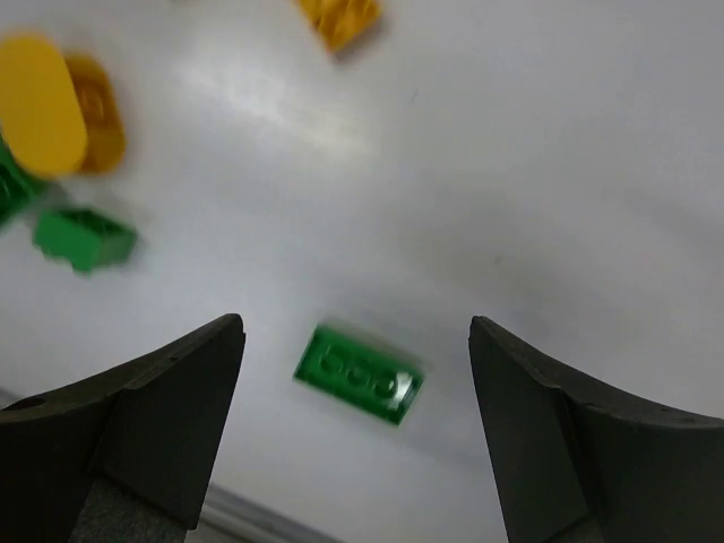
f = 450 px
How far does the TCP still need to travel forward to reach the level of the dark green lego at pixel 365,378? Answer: roughly 2.8 centimeters
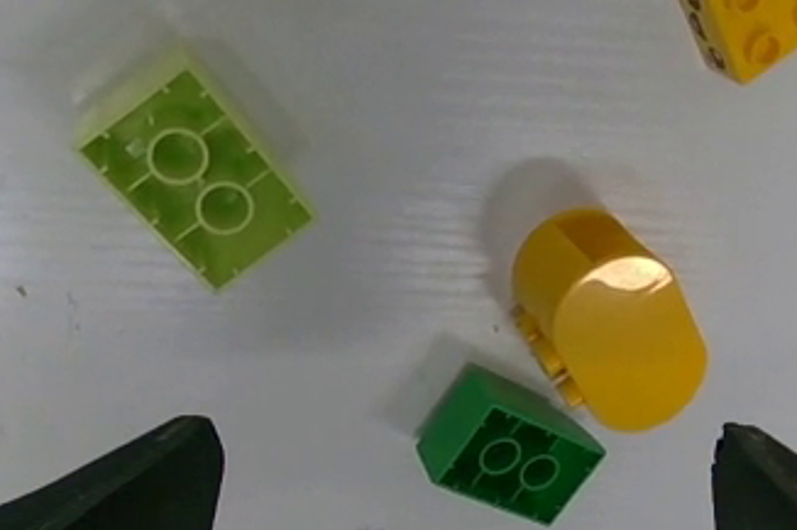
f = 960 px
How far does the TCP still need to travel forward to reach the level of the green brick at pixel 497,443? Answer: roughly 7.4 centimeters
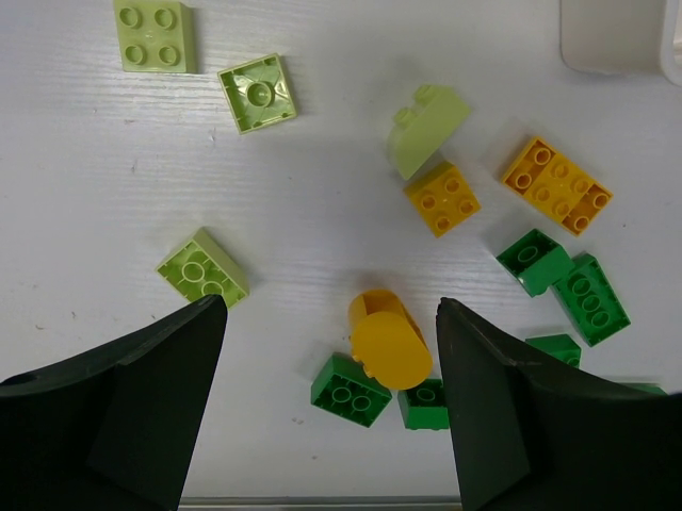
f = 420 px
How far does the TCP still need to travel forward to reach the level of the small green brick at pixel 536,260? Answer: roughly 7.8 centimeters
